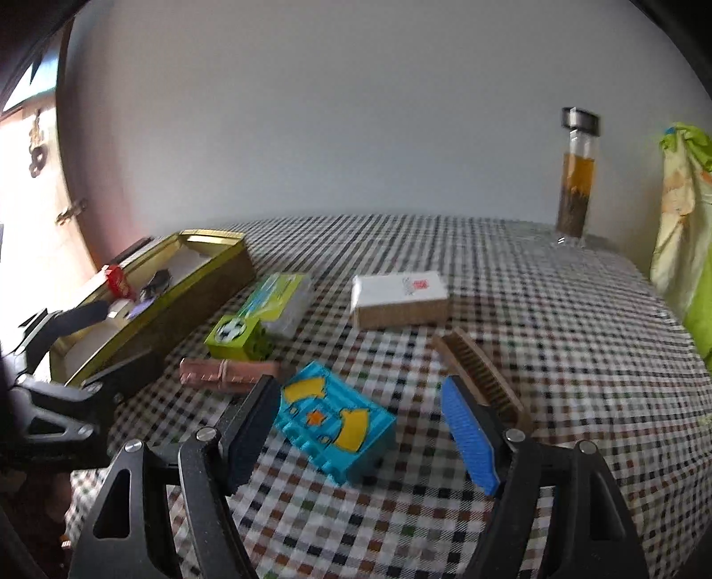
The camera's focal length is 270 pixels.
Query: Compare point <299, 282> with point <420, 502>: which one is closer to the camera?
Result: Looks like point <420, 502>.
Query: What's the distance from my viewpoint to point <372, 140>? In centimeters, please.
Result: About 37.7 cm from the camera.
Query: Report the depth value at point <232, 442>. In centimeters, please.
Result: Maybe 6.7 cm.
Query: camera to point <134, 282> distance pls
In centimeters, please.
Result: I'd estimate 30.7 cm.
Query: Point <421, 250>: less than 20 cm from camera? Return a boolean.
Result: false
Query: Measure how far point <299, 282> and point <421, 250> are from each other. In centimeters, please.
Result: 16.2 cm or so.
Query: How far away from the viewer does point <373, 197> sit? In centimeters, please.
Result: About 43.6 cm.
